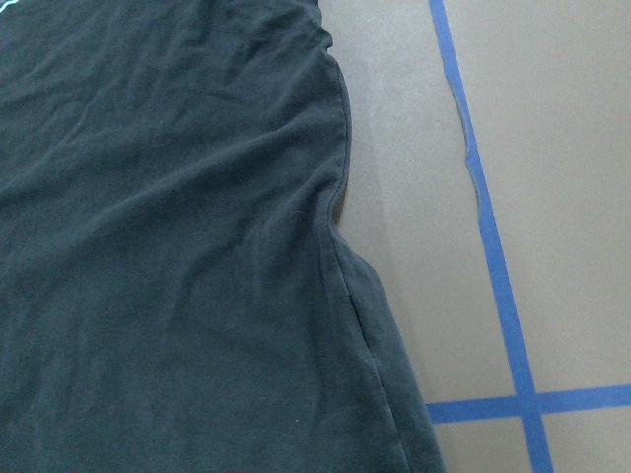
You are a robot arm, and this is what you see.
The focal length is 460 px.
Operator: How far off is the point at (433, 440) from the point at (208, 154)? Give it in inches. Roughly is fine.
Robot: around 8 in
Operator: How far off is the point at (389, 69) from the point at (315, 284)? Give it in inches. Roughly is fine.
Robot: around 6 in
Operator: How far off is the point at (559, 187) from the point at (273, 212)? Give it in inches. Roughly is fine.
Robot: around 7 in
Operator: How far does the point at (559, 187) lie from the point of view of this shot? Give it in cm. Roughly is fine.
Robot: around 27 cm
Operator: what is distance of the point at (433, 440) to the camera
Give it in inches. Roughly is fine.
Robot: around 9 in
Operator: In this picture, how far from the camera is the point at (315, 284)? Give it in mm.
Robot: around 252 mm
